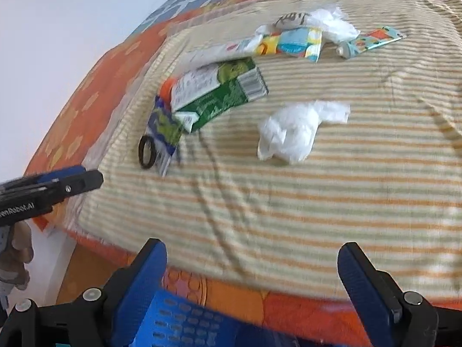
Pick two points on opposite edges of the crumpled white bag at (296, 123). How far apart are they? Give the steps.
Physical span ≈ 3.9 cm
Edge pixels: (283, 108), (313, 142)
Span in pixels = sqrt((313 - 283)^2 + (142 - 108)^2) = 45 px
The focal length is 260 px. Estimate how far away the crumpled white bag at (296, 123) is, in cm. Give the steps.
Depth = focal length * physical span / span in pixels = 260 * 3.9 / 45 = 22.5 cm
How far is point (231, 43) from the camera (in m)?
0.288
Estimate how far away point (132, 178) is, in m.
0.315
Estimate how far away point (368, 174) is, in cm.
20.2
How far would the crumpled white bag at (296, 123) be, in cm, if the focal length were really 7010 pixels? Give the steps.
Depth = focal length * physical span / span in pixels = 7010 * 3.9 / 45 = 607.5 cm
